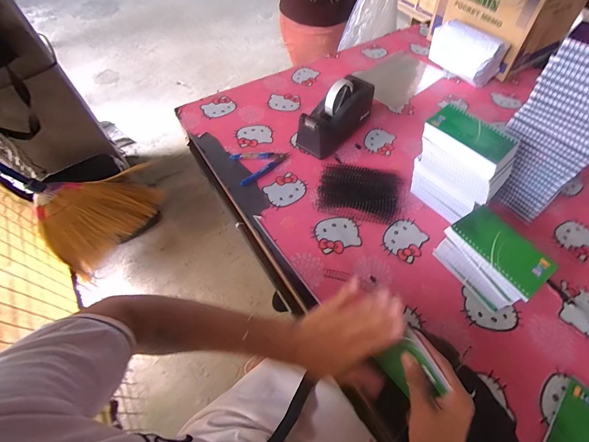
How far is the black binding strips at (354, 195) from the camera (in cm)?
61.5
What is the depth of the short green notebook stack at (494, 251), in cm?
49.1
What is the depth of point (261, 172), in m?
0.64
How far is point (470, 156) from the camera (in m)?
0.53
